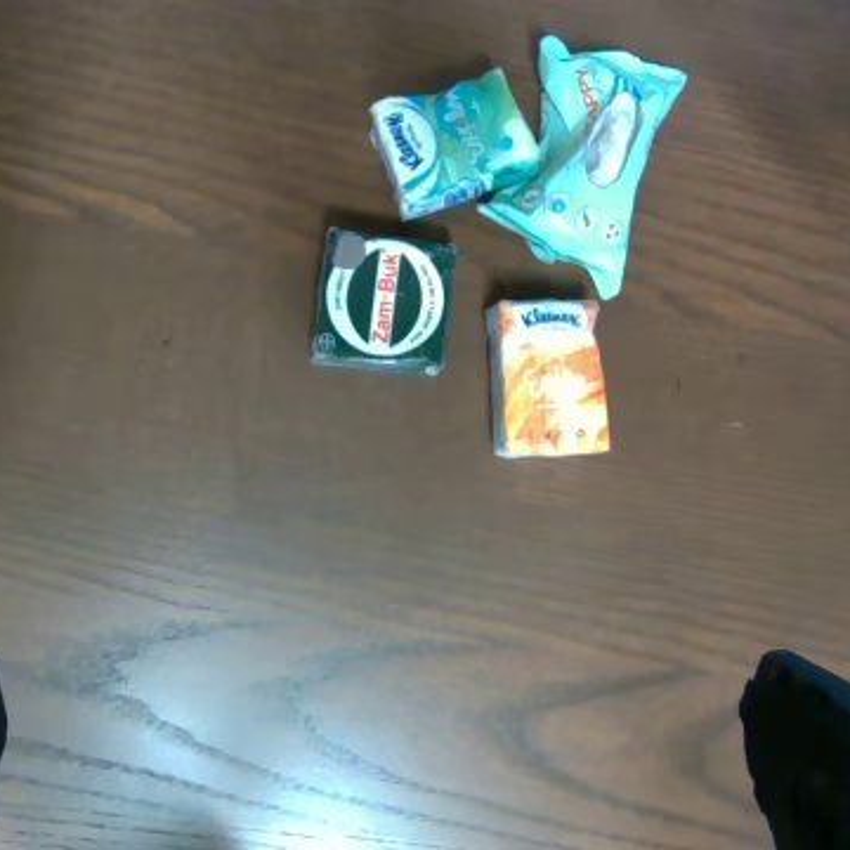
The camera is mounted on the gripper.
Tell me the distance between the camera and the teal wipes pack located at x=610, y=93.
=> It's 0.363m away.
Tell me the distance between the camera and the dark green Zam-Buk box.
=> It's 0.361m away.
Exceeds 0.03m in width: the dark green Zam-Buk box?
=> yes
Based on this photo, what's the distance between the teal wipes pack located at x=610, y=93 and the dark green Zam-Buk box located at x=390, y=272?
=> I'd say 0.135m.
